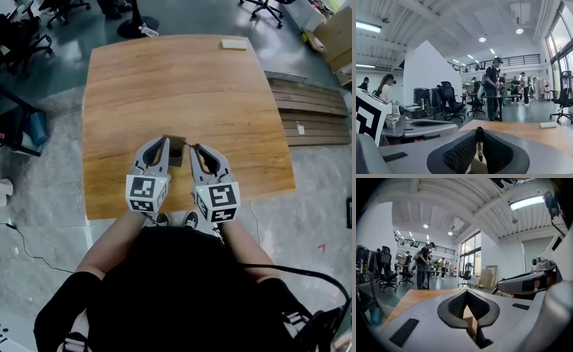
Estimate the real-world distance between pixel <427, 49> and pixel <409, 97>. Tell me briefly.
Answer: ~2.24 m
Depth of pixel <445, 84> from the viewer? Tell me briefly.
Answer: 2.00 m, roughly.
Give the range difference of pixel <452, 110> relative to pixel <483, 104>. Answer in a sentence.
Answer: My estimate is -0.52 m.
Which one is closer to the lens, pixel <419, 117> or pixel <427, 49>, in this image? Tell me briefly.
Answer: Going with pixel <419, 117>.
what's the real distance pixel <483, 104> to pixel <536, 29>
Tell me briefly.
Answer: 5.31 m or so.
